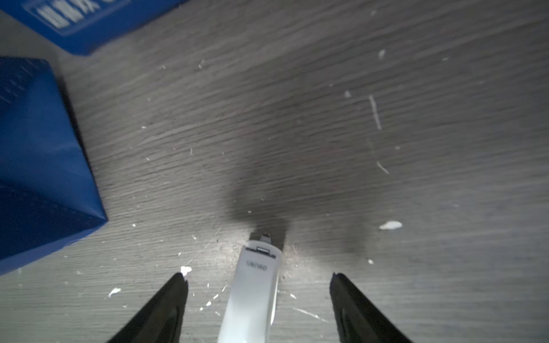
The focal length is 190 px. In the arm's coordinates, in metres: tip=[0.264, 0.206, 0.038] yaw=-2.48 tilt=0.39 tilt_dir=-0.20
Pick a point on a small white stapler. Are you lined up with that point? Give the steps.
Small white stapler: pixel (252, 297)
Spot straight below the gripper: (265, 282)
Offset right in the picture: about -0.004 m
Offset up in the picture: about -0.002 m
Picture right, in the arm's axes = (cos(yaw), sin(yaw)) = (cos(-2.48), sin(-2.48)) = (-0.789, -0.614)
Picture up, in the arm's axes = (-sin(yaw), cos(yaw)) = (0.614, -0.789)
Move = offset right * picture right + offset up * picture up = -0.004 * (-0.789, -0.614) + (-0.002) * (0.614, -0.789) = (0.002, 0.004) m
Goal = tip + move = (0.264, 0.206) + (0.002, 0.004) = (0.266, 0.210) m
Length of the move = sqrt(0.002^2 + 0.004^2) = 0.004 m
Lined up (within 0.02 m)? 0.004 < 0.02, so yes
